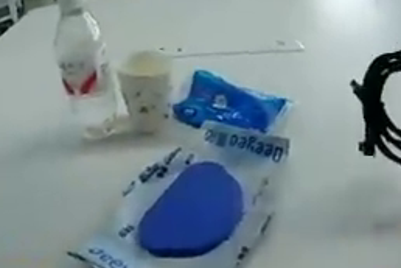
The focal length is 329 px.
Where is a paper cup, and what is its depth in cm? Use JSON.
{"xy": [146, 84], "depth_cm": 34.1}
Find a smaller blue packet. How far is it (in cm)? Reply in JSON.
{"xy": [230, 102], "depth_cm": 41.0}
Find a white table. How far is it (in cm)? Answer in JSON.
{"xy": [355, 237], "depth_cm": 26.3}
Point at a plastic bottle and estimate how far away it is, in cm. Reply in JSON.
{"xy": [80, 59], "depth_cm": 31.7}
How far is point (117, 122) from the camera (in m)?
0.410
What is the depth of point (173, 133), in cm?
39.0
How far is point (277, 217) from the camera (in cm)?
28.7
